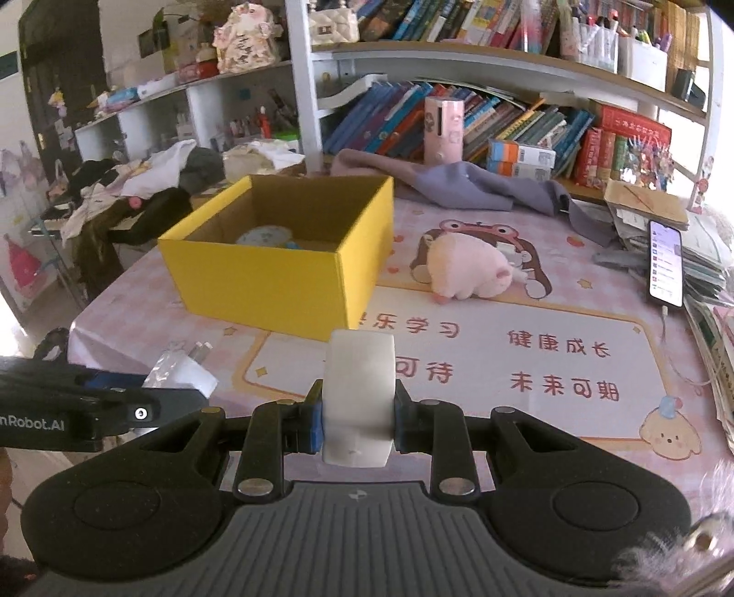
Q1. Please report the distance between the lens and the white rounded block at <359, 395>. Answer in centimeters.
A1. 11.3 centimeters

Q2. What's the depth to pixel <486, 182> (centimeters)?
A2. 60.5 centimeters

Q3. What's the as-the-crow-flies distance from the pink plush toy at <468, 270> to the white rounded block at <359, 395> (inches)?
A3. 12.3 inches

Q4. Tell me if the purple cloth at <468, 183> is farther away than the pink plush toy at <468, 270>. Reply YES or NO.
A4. YES

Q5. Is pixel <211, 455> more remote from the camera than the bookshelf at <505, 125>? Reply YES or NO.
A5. NO

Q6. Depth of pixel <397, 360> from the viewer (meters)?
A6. 0.354 meters

